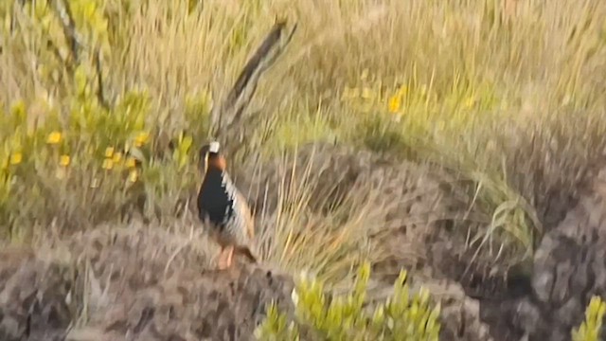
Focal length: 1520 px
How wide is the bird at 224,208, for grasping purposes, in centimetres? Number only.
12.0
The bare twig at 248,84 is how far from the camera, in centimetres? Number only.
385.6
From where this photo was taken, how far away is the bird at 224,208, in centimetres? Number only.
362.9
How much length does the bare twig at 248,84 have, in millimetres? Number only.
343
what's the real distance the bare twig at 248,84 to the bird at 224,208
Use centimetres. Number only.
38.6
